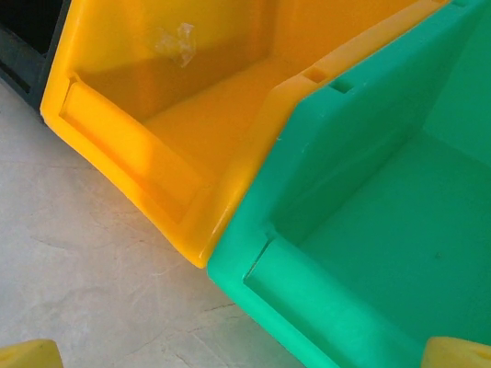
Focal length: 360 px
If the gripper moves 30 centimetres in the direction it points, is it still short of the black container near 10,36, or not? No.
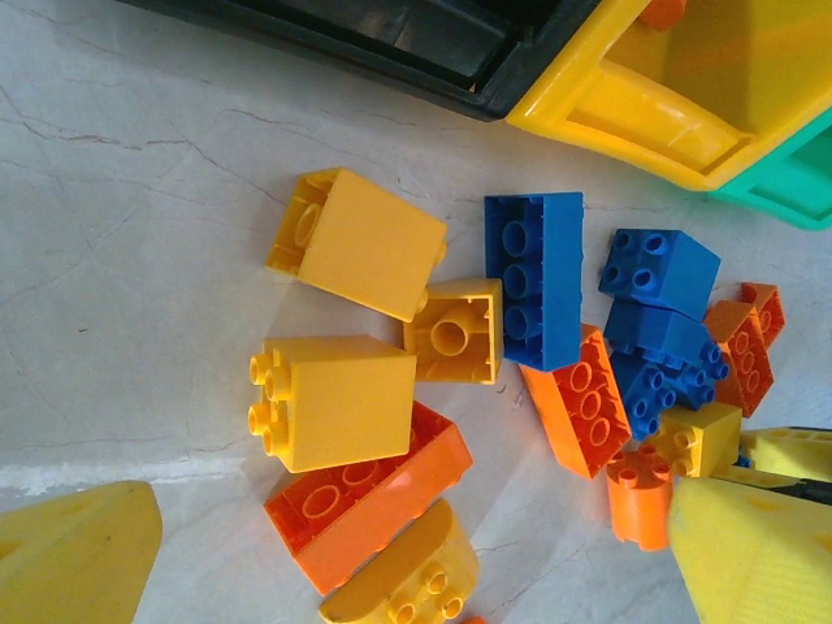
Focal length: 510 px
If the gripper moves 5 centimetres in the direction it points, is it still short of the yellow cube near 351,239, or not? Yes.
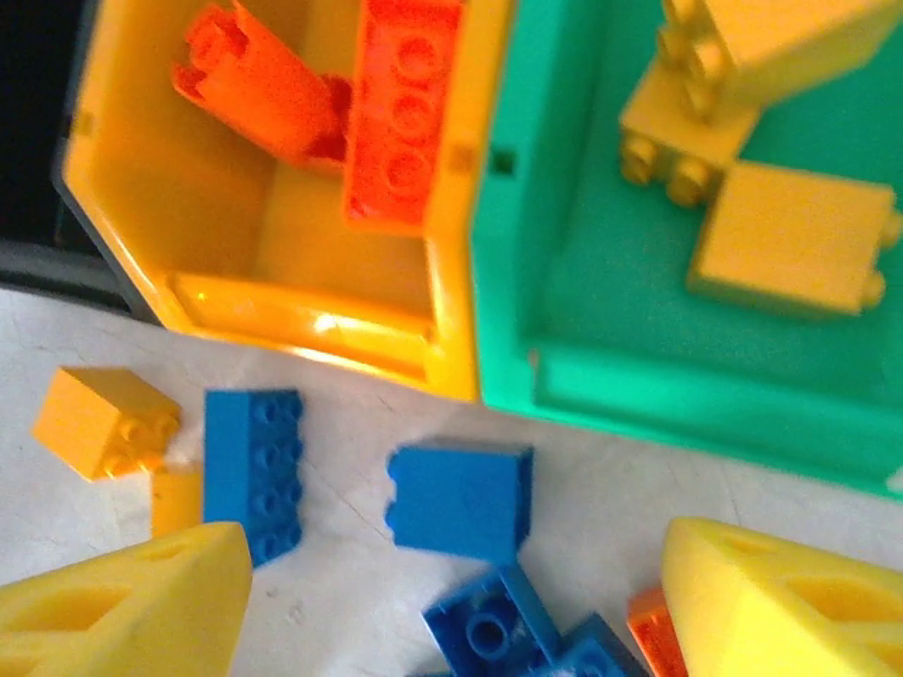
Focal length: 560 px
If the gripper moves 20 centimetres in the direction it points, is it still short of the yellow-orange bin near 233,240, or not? No.
